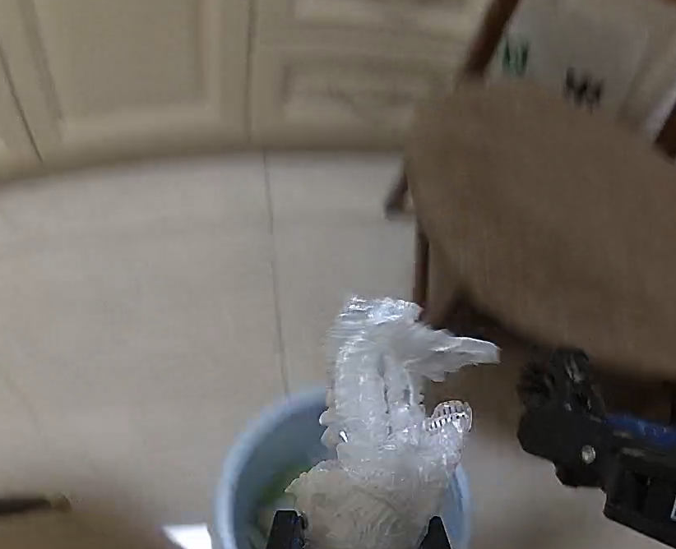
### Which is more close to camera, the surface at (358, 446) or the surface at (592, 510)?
The surface at (358, 446).

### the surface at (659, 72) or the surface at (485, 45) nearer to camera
The surface at (485, 45).

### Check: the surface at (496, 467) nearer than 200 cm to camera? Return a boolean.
True

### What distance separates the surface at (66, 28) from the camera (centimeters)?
Approx. 72.5 cm.

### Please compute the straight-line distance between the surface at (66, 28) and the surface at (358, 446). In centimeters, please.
Approx. 88.9 cm.

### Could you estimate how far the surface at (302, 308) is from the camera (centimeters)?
Approx. 86.5 cm.

